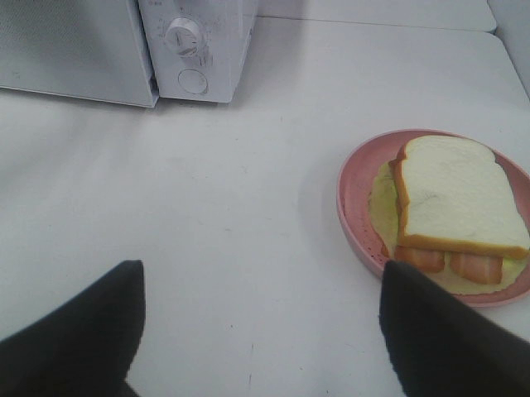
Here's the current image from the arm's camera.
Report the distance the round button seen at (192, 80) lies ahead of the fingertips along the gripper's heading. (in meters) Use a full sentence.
Only counting the approach direction, the round button seen at (192, 80) is forward of the fingertip plane by 0.413 meters.
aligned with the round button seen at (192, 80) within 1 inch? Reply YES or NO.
NO
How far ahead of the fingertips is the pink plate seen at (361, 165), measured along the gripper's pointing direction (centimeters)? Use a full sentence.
Measured along the approach axis, the fingertips are short of the pink plate seen at (361, 165) by 32.8 centimeters.
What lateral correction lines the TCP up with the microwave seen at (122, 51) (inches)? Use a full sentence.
The side-to-side move that centers the gripper on the microwave seen at (122, 51) is 6.2 inches left.
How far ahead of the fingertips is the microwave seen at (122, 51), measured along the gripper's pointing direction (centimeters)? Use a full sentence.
The microwave seen at (122, 51) lies ahead of the gripper tips, along the gripper axis, by 40.7 centimeters.
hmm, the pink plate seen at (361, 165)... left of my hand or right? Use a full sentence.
Measured against the claw, the pink plate seen at (361, 165) lies right.
